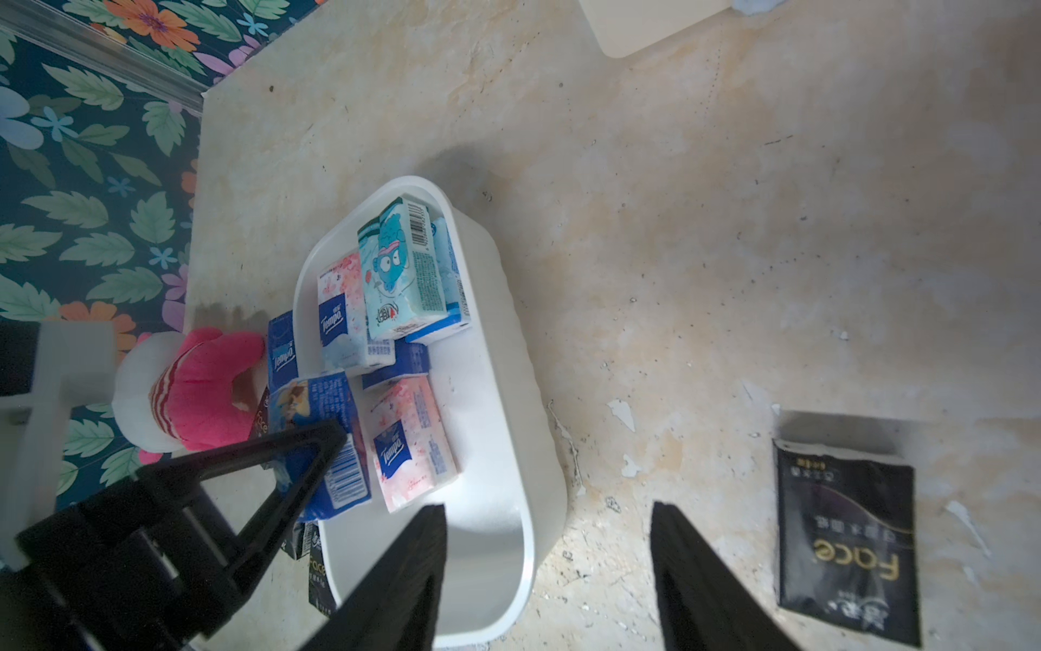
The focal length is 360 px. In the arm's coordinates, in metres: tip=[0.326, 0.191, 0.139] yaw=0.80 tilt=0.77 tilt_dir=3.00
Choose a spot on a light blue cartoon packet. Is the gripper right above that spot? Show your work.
Light blue cartoon packet: pixel (396, 238)
Spot straight below the gripper: (647, 444)
Gap right in the picture: about -0.128 m
Gap up in the picture: about 0.111 m
Picture right, in the arm's axes = (cos(yaw), sin(yaw)) = (cos(0.80), sin(0.80)) = (0.697, 0.717)
Picture up, in the arm's axes = (-sin(yaw), cos(yaw)) = (-0.717, 0.697)
Move = gap right * picture right + gap up * picture up = -0.128 * (0.697, 0.717) + 0.111 * (-0.717, 0.697) = (-0.169, -0.014) m
Target = tip + move = (0.326, 0.191) + (-0.169, -0.014) = (0.157, 0.177) m
Distance to move = sqrt((-0.169)^2 + (-0.014)^2) = 0.170 m
Lined up (within 0.02 m)? 0.170 >= 0.02, so no
